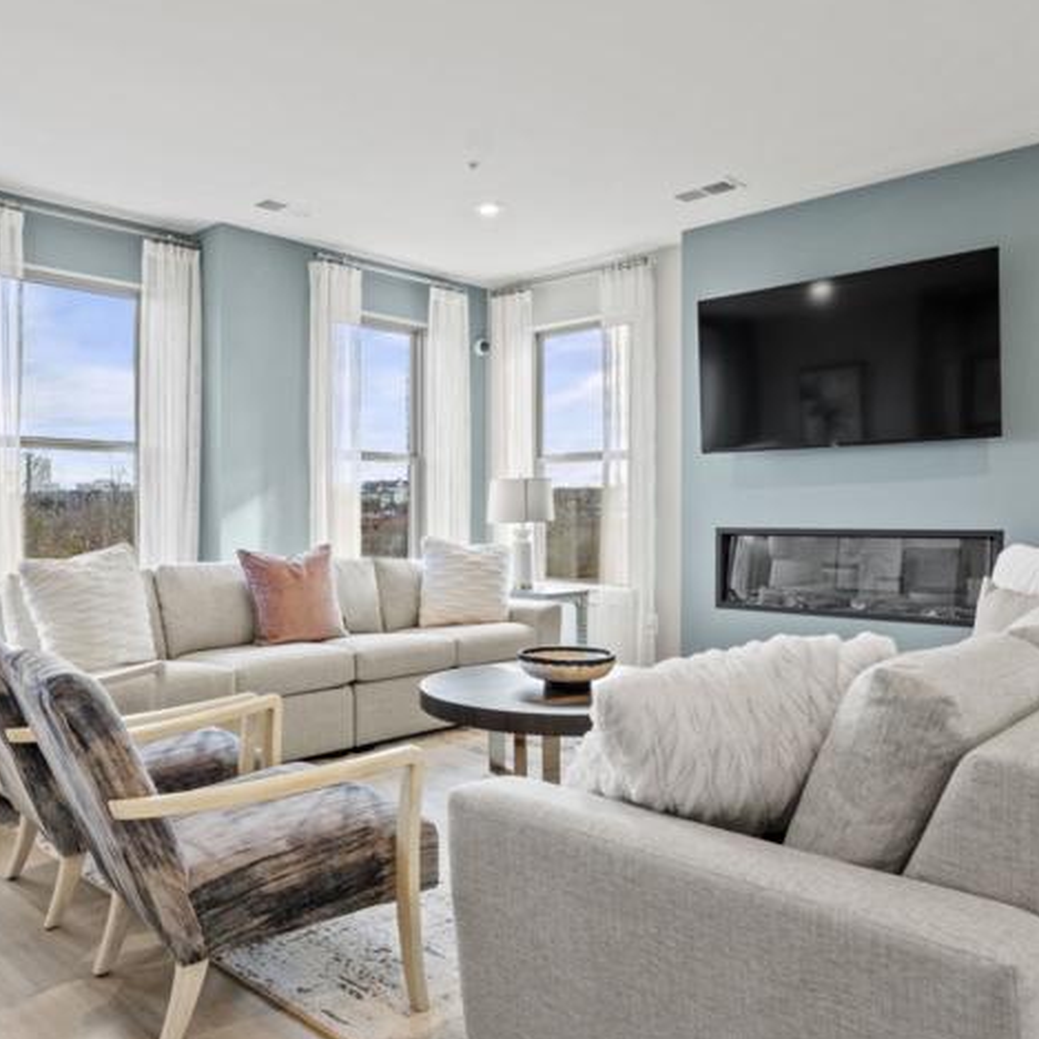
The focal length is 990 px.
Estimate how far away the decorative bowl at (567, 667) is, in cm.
329.9
